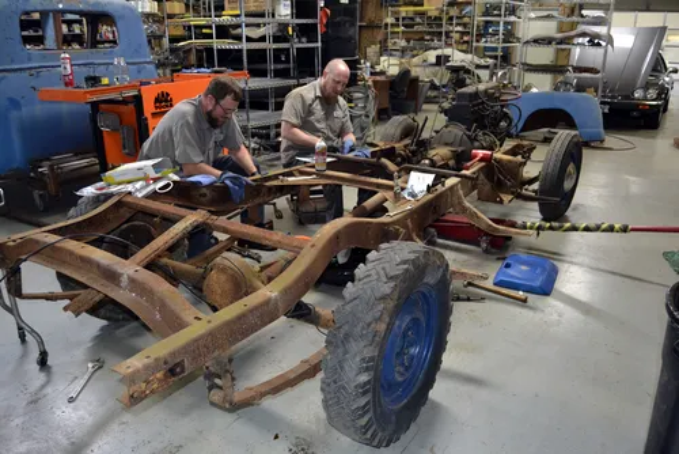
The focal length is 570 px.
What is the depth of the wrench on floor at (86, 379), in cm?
285.6
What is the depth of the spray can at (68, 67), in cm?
526.4
